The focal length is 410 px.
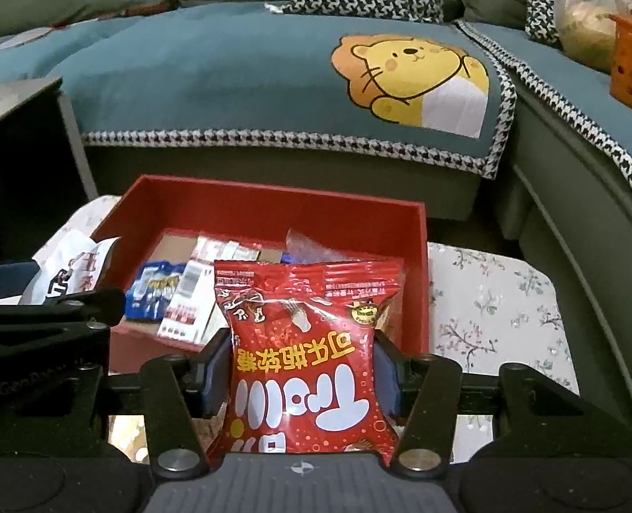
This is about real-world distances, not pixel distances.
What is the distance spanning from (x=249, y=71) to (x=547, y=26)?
0.620 m

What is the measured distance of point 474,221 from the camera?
71.7 cm

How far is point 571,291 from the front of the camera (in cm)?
43.6

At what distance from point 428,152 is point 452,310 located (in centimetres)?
29.5

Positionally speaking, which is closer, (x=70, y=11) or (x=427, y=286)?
(x=427, y=286)

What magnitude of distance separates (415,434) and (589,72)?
2.368ft

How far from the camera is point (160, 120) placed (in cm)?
55.8

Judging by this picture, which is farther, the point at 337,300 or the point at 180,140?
the point at 180,140

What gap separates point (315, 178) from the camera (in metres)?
0.622

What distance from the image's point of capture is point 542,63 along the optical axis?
21.68 inches

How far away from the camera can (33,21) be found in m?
0.935

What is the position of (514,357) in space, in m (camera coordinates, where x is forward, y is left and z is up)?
(0.316, -0.172, -0.087)

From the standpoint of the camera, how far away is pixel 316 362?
131 mm

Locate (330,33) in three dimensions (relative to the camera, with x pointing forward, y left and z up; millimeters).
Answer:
(557, -24, 339)

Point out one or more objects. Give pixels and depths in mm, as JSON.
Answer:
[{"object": "blue-and-white packet", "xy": [153, 284], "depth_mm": 345}, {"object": "red candy bag", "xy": [308, 358], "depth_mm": 132}]

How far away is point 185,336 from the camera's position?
307mm

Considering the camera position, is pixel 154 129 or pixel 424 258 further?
pixel 154 129

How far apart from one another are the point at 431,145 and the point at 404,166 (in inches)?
2.27
